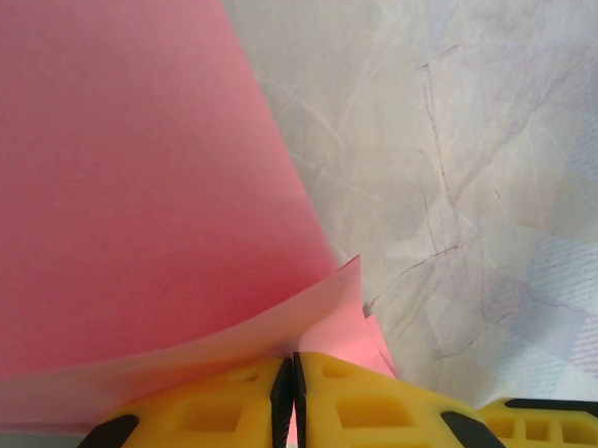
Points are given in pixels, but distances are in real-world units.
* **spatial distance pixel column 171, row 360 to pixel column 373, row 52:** 6.9 cm
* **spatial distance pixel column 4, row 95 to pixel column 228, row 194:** 3.4 cm
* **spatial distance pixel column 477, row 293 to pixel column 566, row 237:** 7.3 cm
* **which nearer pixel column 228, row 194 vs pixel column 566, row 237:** pixel column 228, row 194
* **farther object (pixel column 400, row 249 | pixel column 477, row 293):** pixel column 477, row 293
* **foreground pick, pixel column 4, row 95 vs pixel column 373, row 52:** pixel column 4, row 95
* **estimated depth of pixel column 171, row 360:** 7.2 cm
